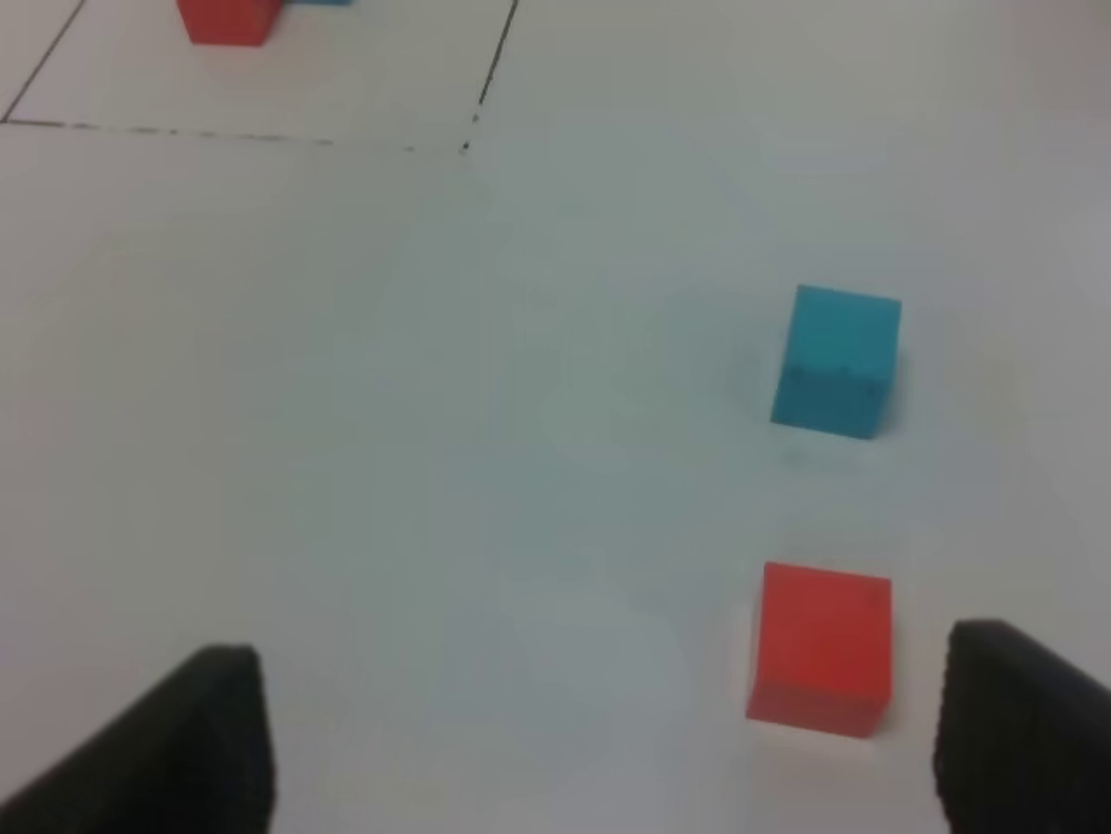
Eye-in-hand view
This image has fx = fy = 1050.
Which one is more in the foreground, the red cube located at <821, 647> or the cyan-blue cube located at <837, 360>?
The red cube.
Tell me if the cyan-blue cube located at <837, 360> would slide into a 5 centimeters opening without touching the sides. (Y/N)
Y.
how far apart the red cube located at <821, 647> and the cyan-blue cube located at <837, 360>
11.0 centimeters.
